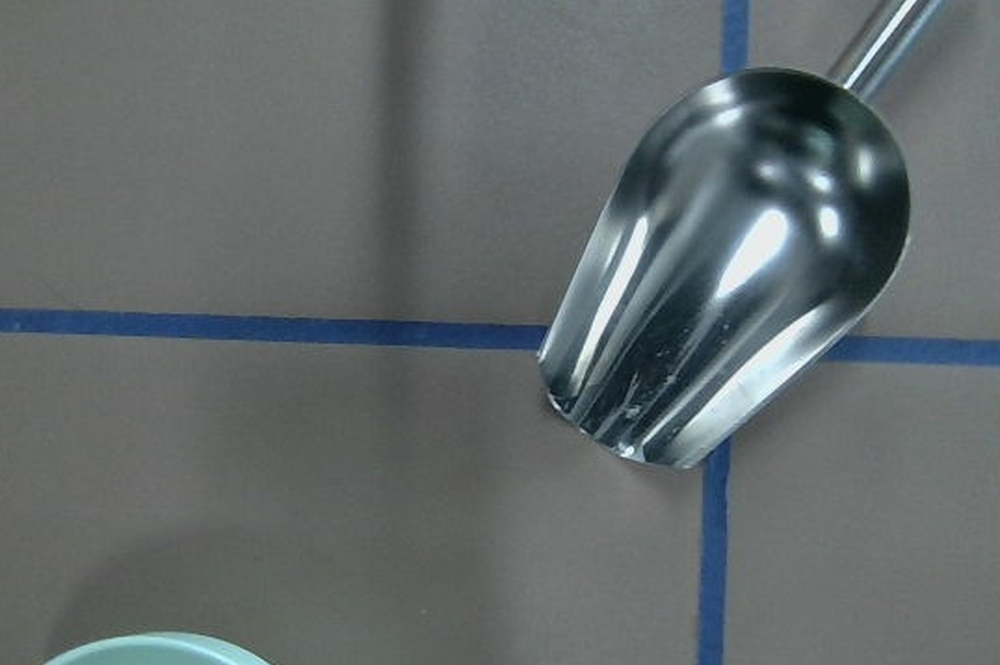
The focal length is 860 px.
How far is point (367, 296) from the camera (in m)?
0.35
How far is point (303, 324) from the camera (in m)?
0.35
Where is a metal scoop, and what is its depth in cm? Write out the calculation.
Position in the image: (748, 238)
Edges: (657, 121), (901, 248)
Size in pixels = sqrt((901 - 657)**2 + (248 - 121)**2) = 275 px
Physical size ~ 9.2 cm
Distance from the camera = focal length * physical size / size in pixels = 860 * 9.2 / 275 = 28.8 cm
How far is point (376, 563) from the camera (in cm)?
34.6
